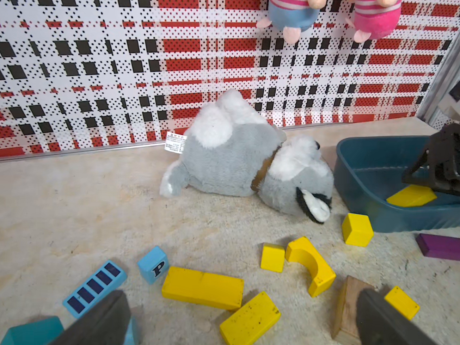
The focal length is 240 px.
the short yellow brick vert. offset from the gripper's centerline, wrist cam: down 160 mm
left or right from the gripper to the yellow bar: left
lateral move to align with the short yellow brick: right 10 mm
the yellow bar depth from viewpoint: 271 mm
